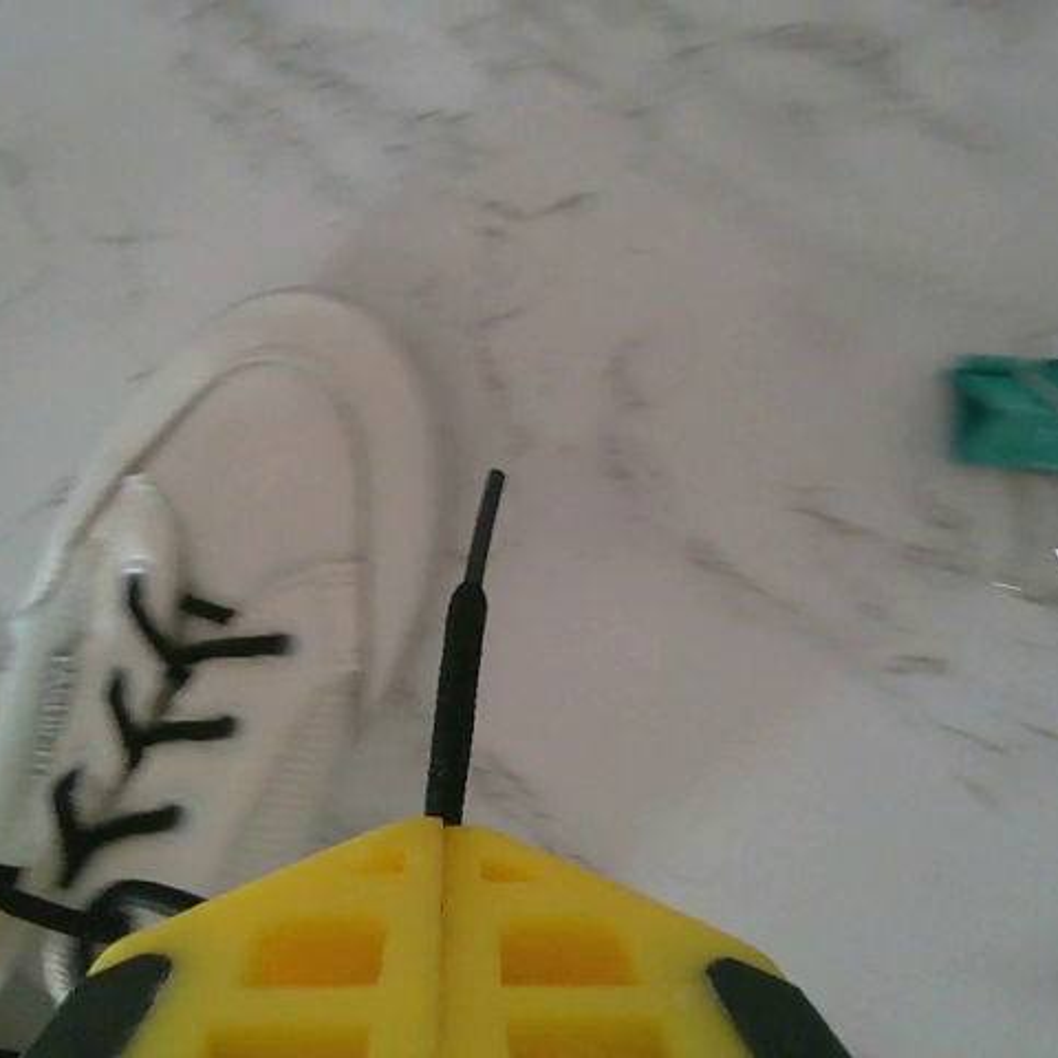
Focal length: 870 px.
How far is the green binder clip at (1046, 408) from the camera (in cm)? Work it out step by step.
Physical size: about 2.7 cm
Opposite edges: (1043, 471), (1049, 361)
Size in the image = sqrt((1049 - 1043)^2 + (471 - 361)^2) = 110 px
Depth = focal length * physical size / size in the image = 870 * 2.7 / 110 = 21.4 cm
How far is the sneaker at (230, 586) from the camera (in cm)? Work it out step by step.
Physical size: about 12.7 cm
Opposite edges: (111, 889), (341, 305)
Size in the image = sqrt((341 - 111)^2 + (889 - 305)^2) = 628 px
Depth = focal length * physical size / size in the image = 870 * 12.7 / 628 = 17.6 cm
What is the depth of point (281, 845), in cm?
17.5
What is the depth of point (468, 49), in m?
0.236
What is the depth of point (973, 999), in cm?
20.8
